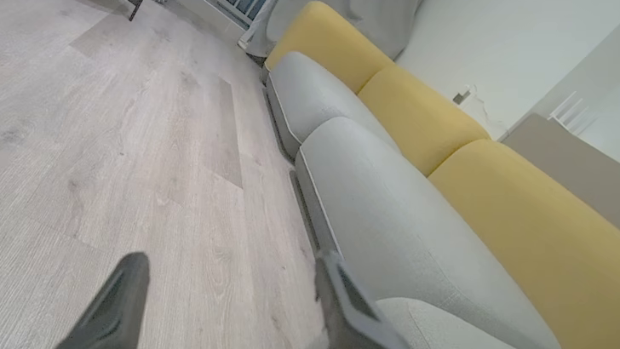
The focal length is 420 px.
Operator: quick check: point 70,225 or point 509,113 closer to cam?
Robot: Point 70,225
Operator: How far is point 483,342 from where the picture was taken?
Robot: 69cm
Operator: please estimate depth for point 190,14
Robot: 320cm
